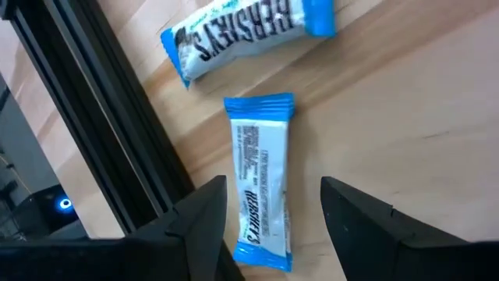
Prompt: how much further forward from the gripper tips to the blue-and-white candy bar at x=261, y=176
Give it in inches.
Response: 0.7 inches

